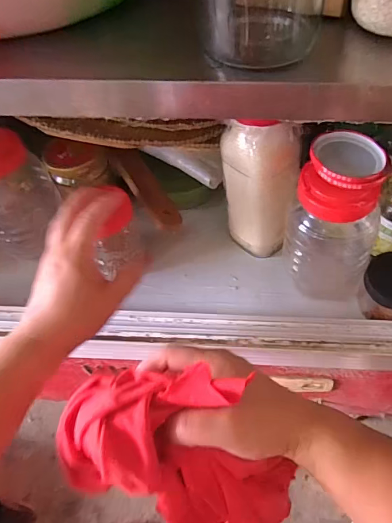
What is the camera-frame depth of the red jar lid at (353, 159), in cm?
39.0
